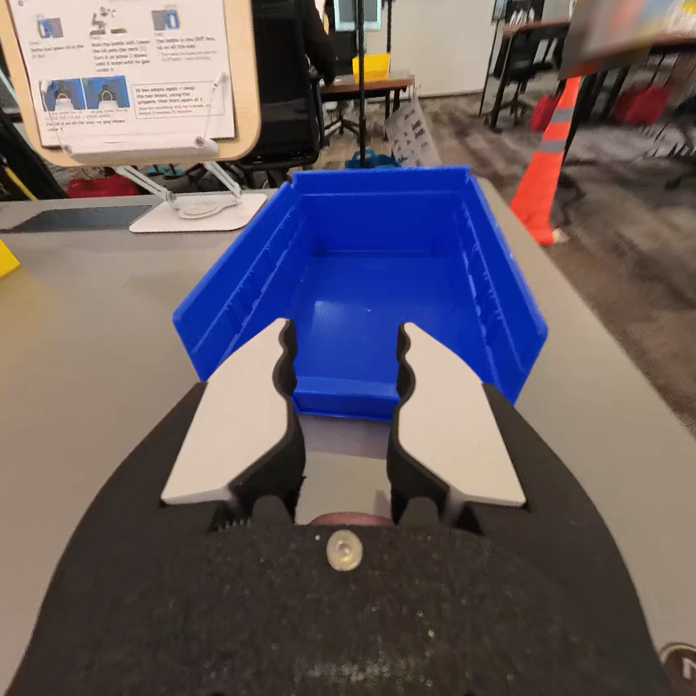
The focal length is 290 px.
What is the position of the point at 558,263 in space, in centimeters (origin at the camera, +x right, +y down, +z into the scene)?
(108.4, -43.5, 150.7)

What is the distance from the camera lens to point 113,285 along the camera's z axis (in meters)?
0.406

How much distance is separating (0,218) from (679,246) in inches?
104.63

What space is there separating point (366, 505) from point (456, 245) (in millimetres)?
285

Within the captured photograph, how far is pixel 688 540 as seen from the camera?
166 millimetres

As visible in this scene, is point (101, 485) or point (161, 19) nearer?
point (101, 485)

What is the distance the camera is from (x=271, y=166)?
65.30 inches

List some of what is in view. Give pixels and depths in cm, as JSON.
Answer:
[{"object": "orange cone", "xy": [542, 165], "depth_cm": 147.3}, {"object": "blue bin", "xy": [376, 293], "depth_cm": 34.7}]

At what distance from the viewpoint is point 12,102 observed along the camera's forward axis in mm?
1804

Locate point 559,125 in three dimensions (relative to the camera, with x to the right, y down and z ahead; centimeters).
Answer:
(98.8, -104.2, 136.6)

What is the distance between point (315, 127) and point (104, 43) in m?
1.414

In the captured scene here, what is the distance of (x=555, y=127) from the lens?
1379 millimetres

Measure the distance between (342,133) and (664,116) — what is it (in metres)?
3.629

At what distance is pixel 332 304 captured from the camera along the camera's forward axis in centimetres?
33.8

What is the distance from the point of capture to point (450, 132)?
3.607 meters

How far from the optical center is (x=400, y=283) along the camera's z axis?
359mm

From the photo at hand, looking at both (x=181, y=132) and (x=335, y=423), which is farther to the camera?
(x=181, y=132)

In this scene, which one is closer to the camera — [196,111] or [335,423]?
[335,423]
